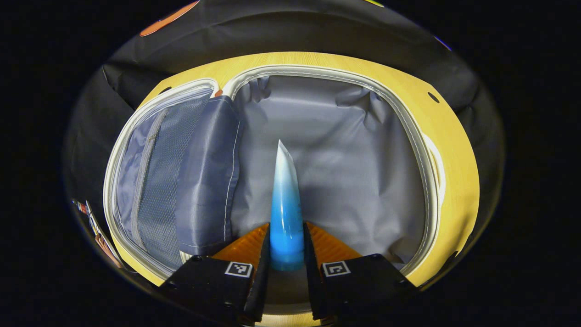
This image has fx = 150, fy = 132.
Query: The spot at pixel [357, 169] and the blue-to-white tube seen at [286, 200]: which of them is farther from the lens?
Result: The spot at pixel [357, 169]
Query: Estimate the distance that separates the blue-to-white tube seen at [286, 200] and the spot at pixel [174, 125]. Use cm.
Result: 18.7 cm
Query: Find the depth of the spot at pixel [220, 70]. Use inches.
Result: 10.9 in
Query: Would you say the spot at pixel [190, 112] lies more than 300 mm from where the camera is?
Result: No
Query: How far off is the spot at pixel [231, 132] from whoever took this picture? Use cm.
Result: 14.0 cm
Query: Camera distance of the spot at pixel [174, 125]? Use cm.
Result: 15.1 cm
